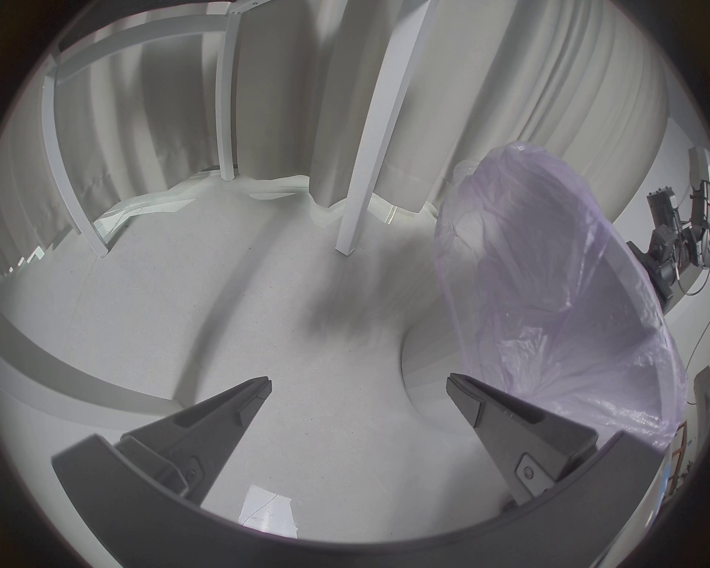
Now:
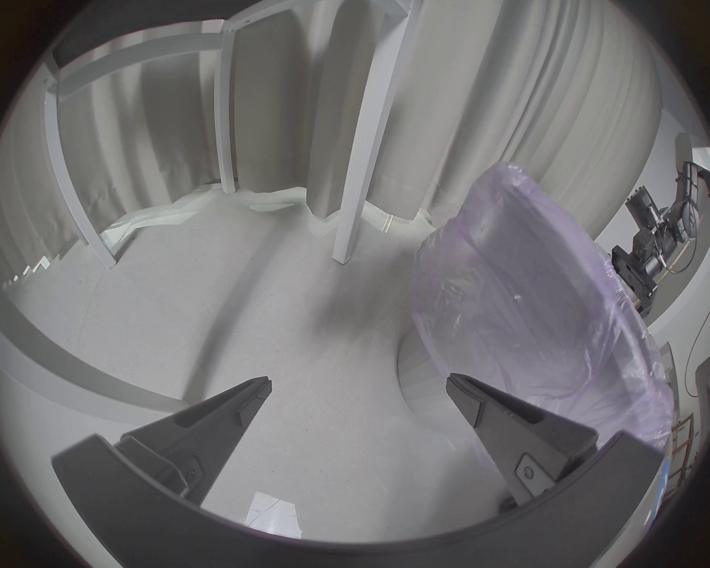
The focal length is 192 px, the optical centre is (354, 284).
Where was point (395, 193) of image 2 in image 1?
[401, 184]
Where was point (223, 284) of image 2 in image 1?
[219, 274]
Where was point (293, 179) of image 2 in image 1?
[295, 166]
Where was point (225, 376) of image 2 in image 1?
[219, 374]
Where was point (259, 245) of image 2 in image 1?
[258, 234]
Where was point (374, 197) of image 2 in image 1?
[379, 187]
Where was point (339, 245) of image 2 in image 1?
[344, 235]
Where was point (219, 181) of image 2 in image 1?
[217, 167]
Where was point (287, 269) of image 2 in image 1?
[287, 259]
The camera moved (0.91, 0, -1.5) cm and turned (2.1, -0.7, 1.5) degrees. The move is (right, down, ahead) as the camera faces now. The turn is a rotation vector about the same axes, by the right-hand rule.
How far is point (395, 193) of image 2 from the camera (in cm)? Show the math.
Same point in image 1: (401, 184)
Lens distortion: too large to triangulate
Depth by eye ≈ 41.4 cm
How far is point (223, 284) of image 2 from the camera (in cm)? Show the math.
Same point in image 1: (219, 274)
Lens distortion: too large to triangulate
Depth by eye ≈ 26.9 cm
